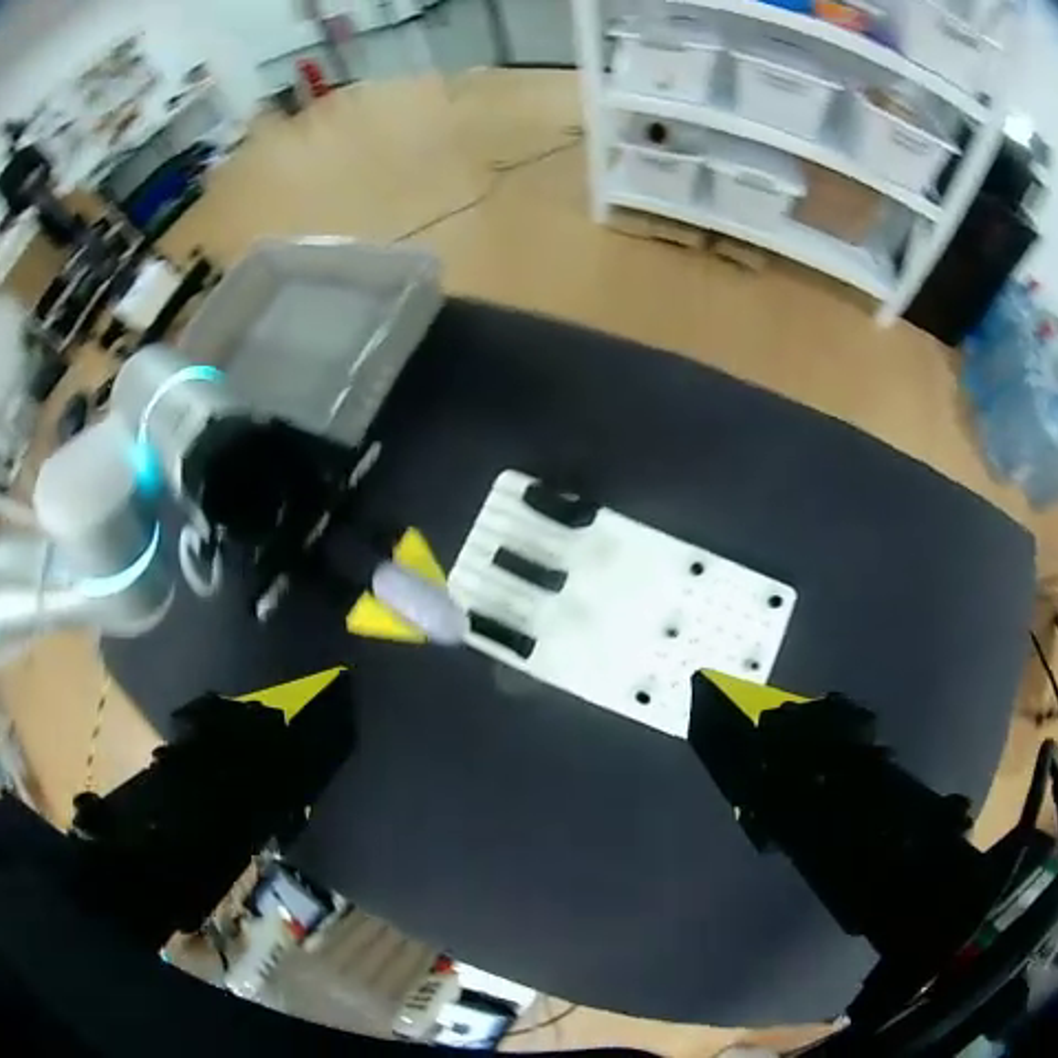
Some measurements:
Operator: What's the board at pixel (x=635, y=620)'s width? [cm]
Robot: About 16.1 centimeters, judging by the image.
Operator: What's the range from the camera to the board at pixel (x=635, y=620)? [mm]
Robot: Approximately 383 millimeters.
